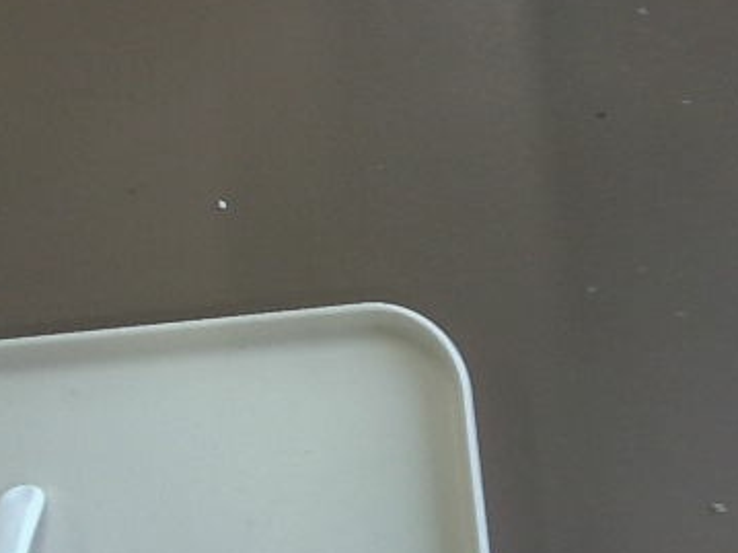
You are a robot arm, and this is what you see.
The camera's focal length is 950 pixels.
Range to point x=85, y=146? Use mm. Answer in JSON. Answer: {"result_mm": 388}
need distance point x=443, y=311 to point x=85, y=146
Use mm. Answer in JSON. Answer: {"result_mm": 160}
Point x=508, y=85 — depth? Use mm. Answer in JSON. Answer: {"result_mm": 359}
What's the length of the vector from point x=313, y=167 to point x=508, y=85? Use mm. Answer in JSON. Answer: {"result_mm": 81}
At what distance from the camera does point x=352, y=327 appear? Use mm. Answer in JSON. Answer: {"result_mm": 351}
How far is point x=313, y=167 from where the picture was taken? Use mm. Answer in JSON. Answer: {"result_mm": 368}
Estimate the true distance between point x=438, y=5 and point x=68, y=120. Use mm. Answer in JSON. Answer: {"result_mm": 157}
